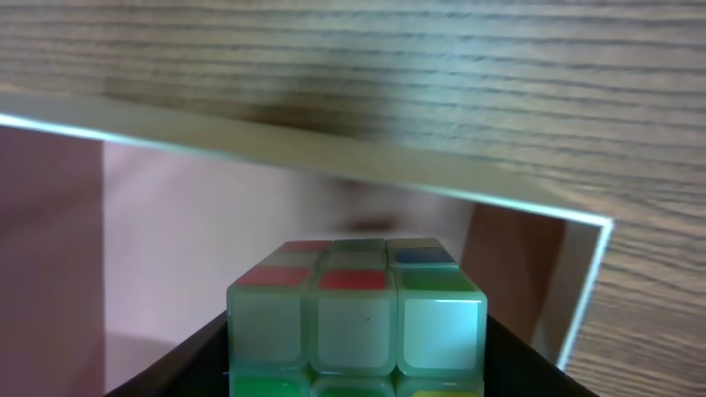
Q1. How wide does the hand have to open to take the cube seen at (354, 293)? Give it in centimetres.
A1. 1.8 cm.

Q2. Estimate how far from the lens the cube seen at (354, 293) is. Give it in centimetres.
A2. 7.6 cm.

